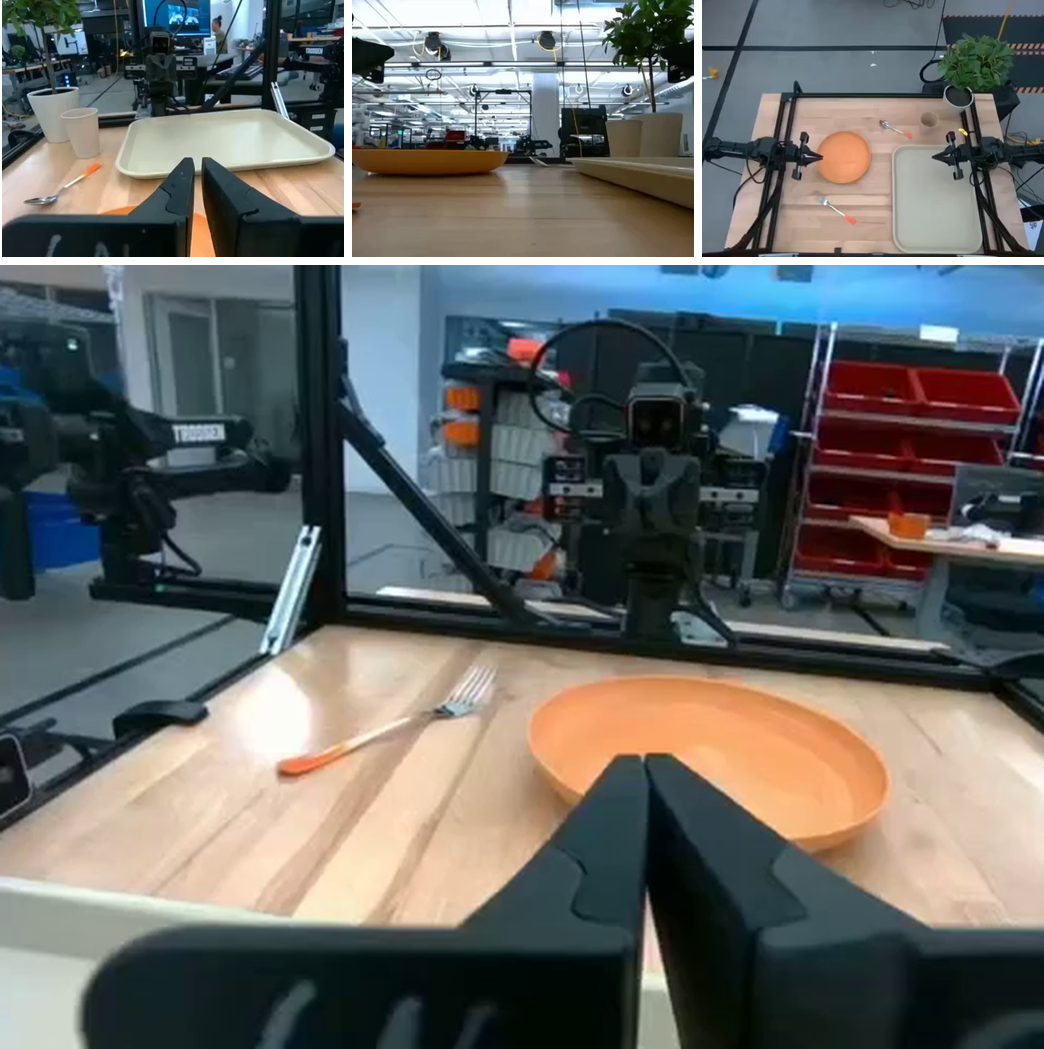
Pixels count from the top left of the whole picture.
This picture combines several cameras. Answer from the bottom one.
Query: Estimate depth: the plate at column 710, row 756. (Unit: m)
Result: ~0.514m.
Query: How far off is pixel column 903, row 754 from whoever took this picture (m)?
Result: ~0.539m.
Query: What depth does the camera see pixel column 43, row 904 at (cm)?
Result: ~32.0cm.
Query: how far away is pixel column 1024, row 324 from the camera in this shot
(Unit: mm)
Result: ~3471mm.
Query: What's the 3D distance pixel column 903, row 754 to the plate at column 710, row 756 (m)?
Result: ~0.165m.
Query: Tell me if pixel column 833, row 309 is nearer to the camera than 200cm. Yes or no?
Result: No.
